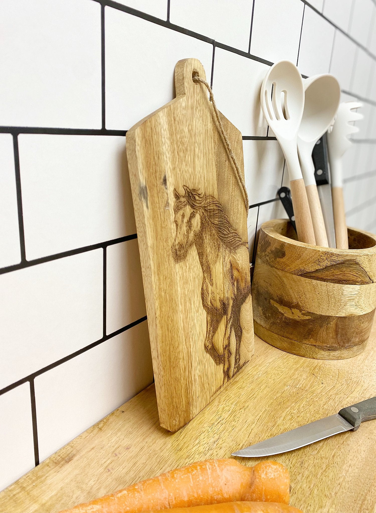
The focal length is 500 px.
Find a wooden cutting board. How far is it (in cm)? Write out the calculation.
Position in the image: (190, 248)
Edges: (180, 61), (198, 410)
Size in pixels = √((198 − 180)² + (410 − 61)²) = 349 px
Physical size ≈ 34.3 cm
Depth = focal length × physical size ÷ size in pixels = 500 × 34.3 ÷ 349 = 49.1 cm
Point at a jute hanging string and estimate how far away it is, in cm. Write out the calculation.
Position in the image: (224, 135)
Edges: (194, 69), (247, 213)
Size in pixels = √((247 − 194)² + (213 − 69)²) = 153 px
Physical size ≈ 15.6 cm
Depth = focal length × physical size ÷ size in pixels = 500 × 15.6 ÷ 153 = 51.0 cm
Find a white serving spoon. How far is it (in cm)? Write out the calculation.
Position in the image: (286, 133)
Edges: (277, 62), (306, 242)
Size in pixels = √((306 − 277)² + (242 − 62)²) = 182 px
Physical size ≈ 23.5 cm
Depth = focal length × physical size ÷ size in pixels = 500 × 23.5 ÷ 182 = 64.6 cm
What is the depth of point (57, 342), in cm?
44.4
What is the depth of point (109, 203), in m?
0.46
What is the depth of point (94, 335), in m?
0.48
